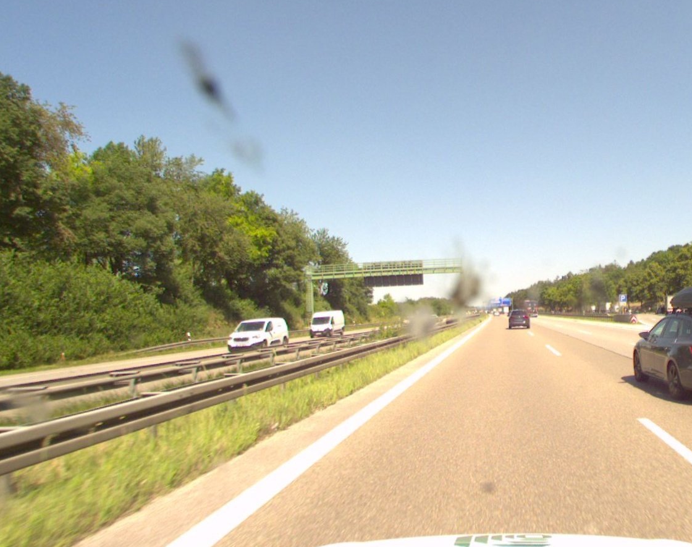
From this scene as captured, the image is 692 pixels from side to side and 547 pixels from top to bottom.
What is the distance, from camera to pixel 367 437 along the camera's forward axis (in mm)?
7716

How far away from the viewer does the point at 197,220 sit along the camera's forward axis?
60.2 meters

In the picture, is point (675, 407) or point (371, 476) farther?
point (675, 407)

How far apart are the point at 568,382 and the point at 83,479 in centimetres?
966

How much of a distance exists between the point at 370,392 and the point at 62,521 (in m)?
7.98

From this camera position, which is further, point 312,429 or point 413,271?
point 413,271

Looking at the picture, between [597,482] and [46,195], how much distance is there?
43595 millimetres

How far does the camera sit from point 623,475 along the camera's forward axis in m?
5.16

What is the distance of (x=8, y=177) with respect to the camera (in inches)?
1644

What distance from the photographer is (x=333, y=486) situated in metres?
5.56

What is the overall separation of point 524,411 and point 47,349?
3512cm

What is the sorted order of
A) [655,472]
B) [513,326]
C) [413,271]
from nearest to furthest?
1. [655,472]
2. [513,326]
3. [413,271]

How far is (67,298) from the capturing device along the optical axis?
138ft

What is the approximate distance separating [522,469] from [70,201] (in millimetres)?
51576

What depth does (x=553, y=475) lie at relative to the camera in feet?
17.4

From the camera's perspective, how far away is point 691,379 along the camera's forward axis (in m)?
7.96

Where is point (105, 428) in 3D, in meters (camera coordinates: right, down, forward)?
(-2.07, 1.41, 6.11)

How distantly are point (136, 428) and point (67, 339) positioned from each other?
3690 cm

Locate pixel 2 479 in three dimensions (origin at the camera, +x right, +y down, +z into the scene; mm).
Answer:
(-2341, 1475, 4957)

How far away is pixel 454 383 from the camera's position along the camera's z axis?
519 inches

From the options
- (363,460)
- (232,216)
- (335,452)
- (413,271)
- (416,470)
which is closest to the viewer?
(416,470)

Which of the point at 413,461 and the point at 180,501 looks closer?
the point at 180,501

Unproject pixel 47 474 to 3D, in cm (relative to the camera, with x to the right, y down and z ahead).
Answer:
(-260, 184, 625)
